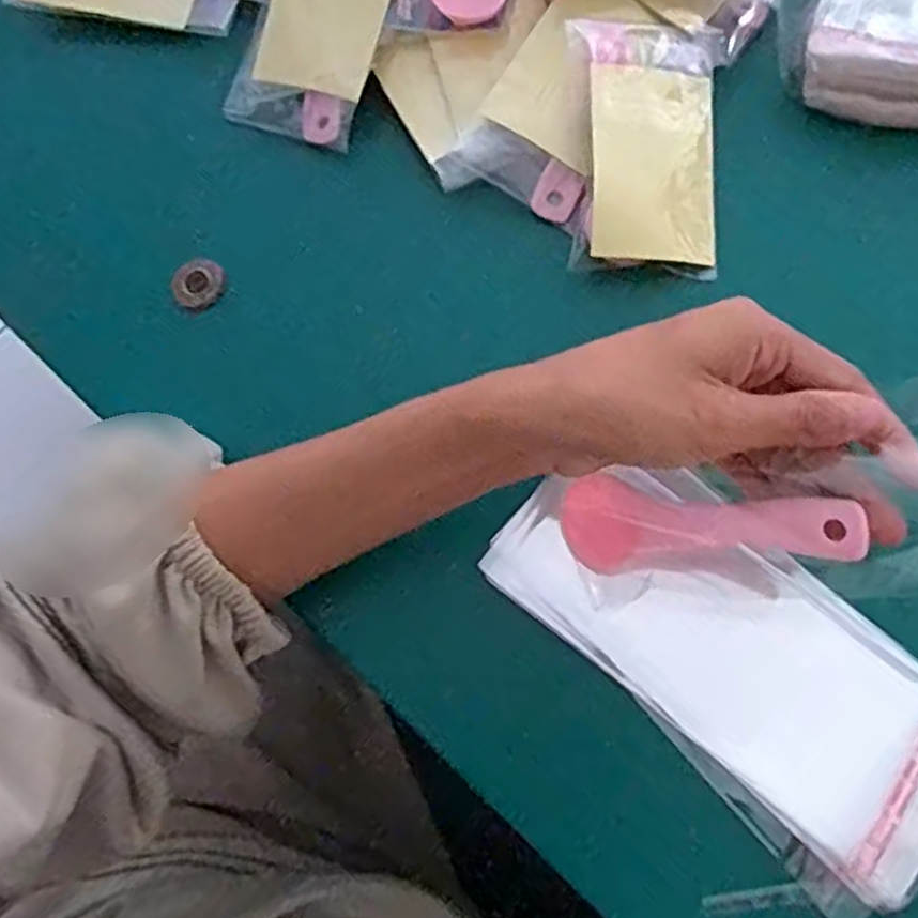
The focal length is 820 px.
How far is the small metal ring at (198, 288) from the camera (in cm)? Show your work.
Edge pixels: (170, 284), (226, 284)
True size across the view ≈ 2.6 cm
Size in the image = 226 - 170 = 56 px
Distance from the camera = focal length · true size / size in the image = 820 · 2.6 / 56 = 38.1 cm
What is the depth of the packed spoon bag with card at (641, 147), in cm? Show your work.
Edge pixels: (640, 23), (655, 264)
True size across the view ≈ 11.2 cm
Size in the image = √((655 - 640)² + (264 - 23)²) = 241 px
Distance from the camera = focal length · true size / size in the image = 820 · 11.2 / 241 = 38.1 cm
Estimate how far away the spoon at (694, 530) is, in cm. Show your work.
Edge pixels: (560, 524), (869, 524)
True size across the view ≈ 11.2 cm
Size in the image = 869 - 560 = 309 px
Distance from the camera = focal length · true size / size in the image = 820 · 11.2 / 309 = 29.7 cm
